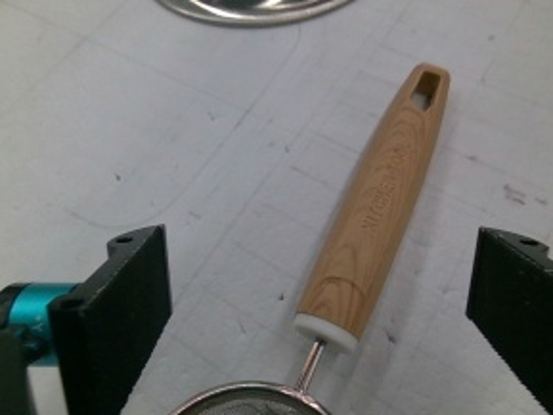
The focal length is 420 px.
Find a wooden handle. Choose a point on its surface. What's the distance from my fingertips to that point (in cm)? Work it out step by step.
Where the fingertips would meet: pixel (315, 257), depth ≈ 11.4 cm
Wooden handle: pixel (381, 196), depth ≈ 14.0 cm
Forward = object depth - fingertip depth = 14.0 - 11.4 = 2.6 cm
Right of the fingertips ≈ 2.5 cm
Down from the fingertips ≈ -1.9 cm
Straight-line distance = √(forward² + right² + down²) = √(2.6² + 2.5² + (-1.9)²) = 4.1 cm
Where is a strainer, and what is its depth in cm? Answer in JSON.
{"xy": [356, 253], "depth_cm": 13.0}
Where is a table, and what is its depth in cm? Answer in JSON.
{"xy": [18, 106], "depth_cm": 19.3}
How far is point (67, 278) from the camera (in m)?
0.154
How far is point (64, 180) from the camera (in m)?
0.173
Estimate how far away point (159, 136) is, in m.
0.180
